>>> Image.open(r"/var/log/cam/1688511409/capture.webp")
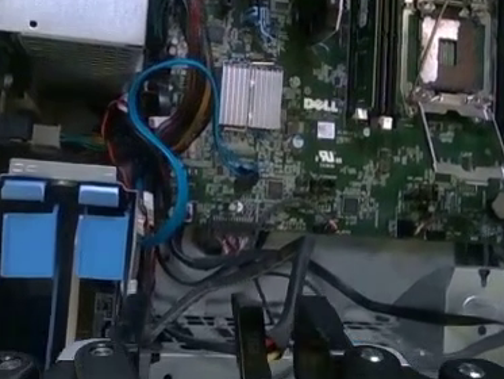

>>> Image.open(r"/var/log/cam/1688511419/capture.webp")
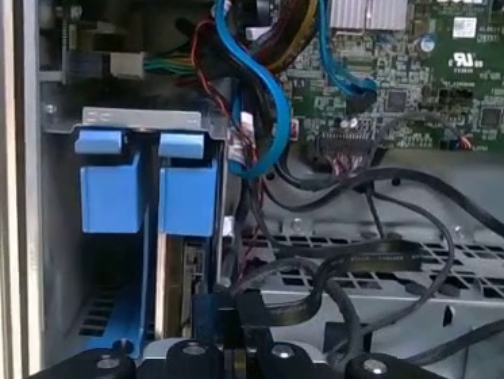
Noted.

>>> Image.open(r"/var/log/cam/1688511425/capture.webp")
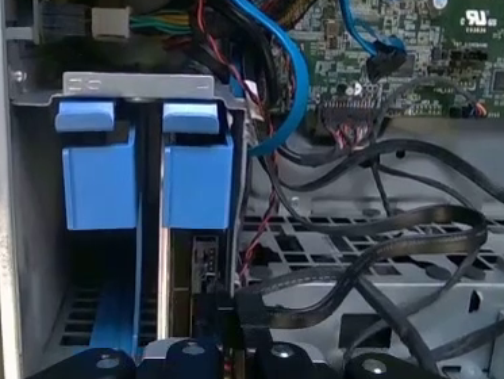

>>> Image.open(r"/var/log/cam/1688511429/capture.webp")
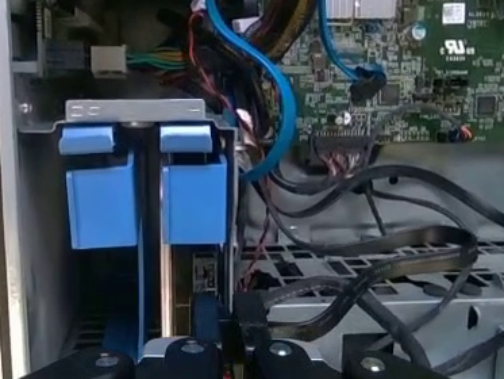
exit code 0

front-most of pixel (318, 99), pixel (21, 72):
Pixel (21, 72).
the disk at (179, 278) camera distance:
0.183 m.
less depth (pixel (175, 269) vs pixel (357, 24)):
Pixel (175, 269).
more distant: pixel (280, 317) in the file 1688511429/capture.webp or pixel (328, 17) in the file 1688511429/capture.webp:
Pixel (328, 17) in the file 1688511429/capture.webp.
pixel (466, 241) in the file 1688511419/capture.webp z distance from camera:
0.363 m.
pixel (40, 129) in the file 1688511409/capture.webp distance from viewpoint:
0.259 m.
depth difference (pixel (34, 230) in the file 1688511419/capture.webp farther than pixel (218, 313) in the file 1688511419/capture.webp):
0.031 m.
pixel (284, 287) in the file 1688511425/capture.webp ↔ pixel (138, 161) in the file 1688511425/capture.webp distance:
0.103 m.
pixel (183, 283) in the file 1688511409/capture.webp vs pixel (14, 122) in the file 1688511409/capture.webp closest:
Pixel (14, 122) in the file 1688511409/capture.webp.
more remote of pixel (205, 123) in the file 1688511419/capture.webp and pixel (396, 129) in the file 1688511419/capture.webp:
Pixel (396, 129) in the file 1688511419/capture.webp.
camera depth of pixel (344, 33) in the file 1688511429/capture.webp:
0.304 m.
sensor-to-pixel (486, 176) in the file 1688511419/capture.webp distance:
0.364 m.
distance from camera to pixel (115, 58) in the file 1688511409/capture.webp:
0.234 m.
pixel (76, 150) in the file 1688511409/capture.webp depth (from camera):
0.277 m.
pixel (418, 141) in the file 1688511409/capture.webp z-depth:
0.415 m.
